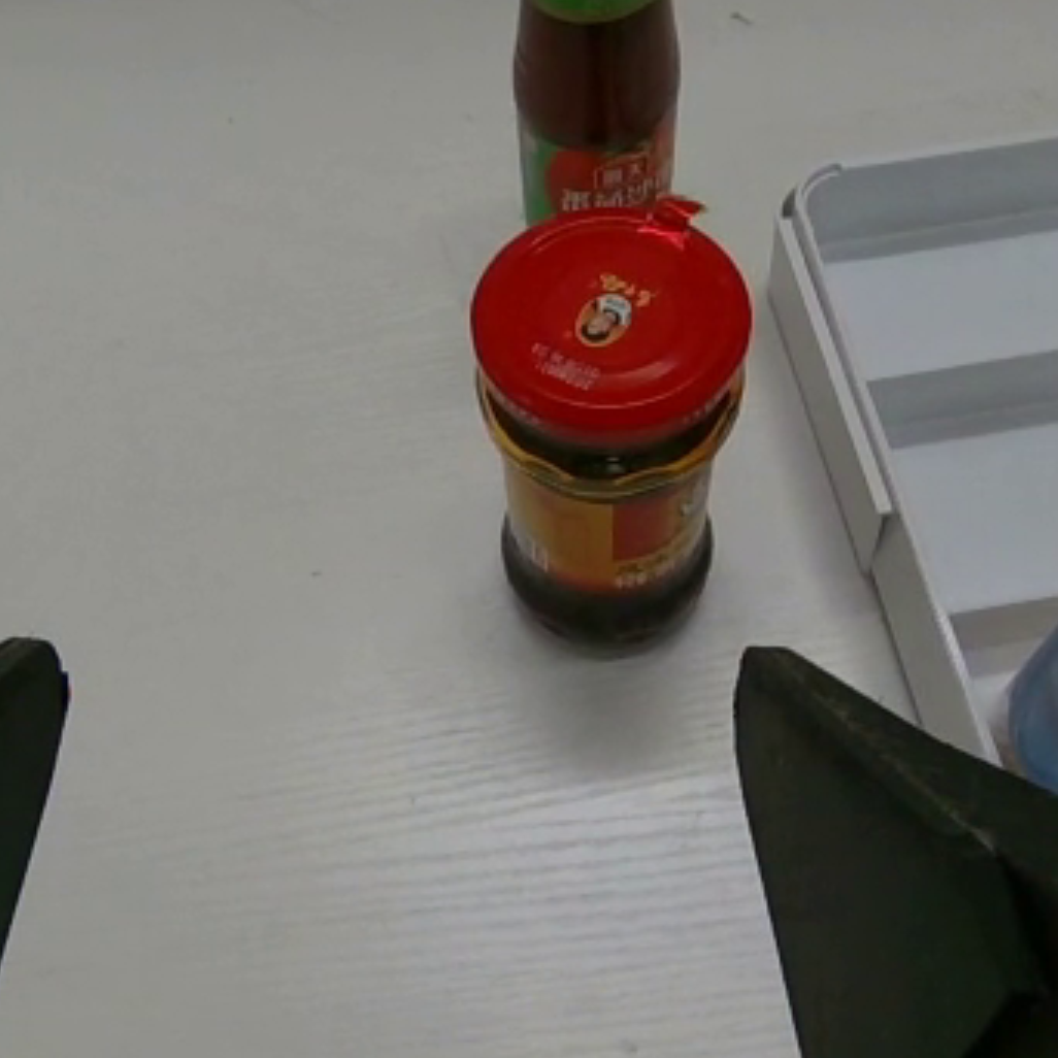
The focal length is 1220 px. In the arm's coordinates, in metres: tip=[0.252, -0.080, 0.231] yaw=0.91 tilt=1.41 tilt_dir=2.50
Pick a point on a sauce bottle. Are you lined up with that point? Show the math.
Sauce bottle: pixel (598, 29)
Where the gripper would land if lowered straight down: (485, 991)
Error right in the picture ≈ 0.042 m
Error up in the picture ≈ 0.239 m
Picture right, in the arm's axes = (cos(yaw), sin(yaw)) = (cos(0.91), sin(0.91)) = (0.614, 0.790)
Picture up, in the arm's axes = (-sin(yaw), cos(yaw)) = (-0.790, 0.614)
Move = error right × picture right + error up × picture up = 0.042 × (0.614, 0.790) + 0.239 × (-0.790, 0.614) = (-0.163, 0.180) m
Goal = tip + move = (0.252, -0.080) + (-0.163, 0.180) = (0.089, 0.100) m
Length of the move = √((-0.163)² + 0.180²) = 0.243 m
Lined up (within 0.02 m)? 0.243 ≥ 0.02, so no
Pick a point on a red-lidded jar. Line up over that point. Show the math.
Red-lidded jar: pixel (614, 320)
Where the gripper would land if lowered straight down: (485, 991)
Error right in the picture ≈ 0.038 m
Error up in the picture ≈ 0.125 m
Picture right, in the arm's axes = (cos(yaw), sin(yaw)) = (cos(0.91), sin(0.91)) = (0.614, 0.790)
Picture up, in the arm's axes = (-sin(yaw), cos(yaw)) = (-0.790, 0.614)
Move = error right × picture right + error up × picture up = 0.038 × (0.614, 0.790) + 0.125 × (-0.790, 0.614) = (-0.075, 0.107) m
Goal = tip + move = (0.252, -0.080) + (-0.075, 0.107) = (0.177, 0.027) m
Length of the move = √((-0.075)² + 0.107²) = 0.131 m
Lined up before the move (within 0.02 m)? 0.131 ≥ 0.02, so no
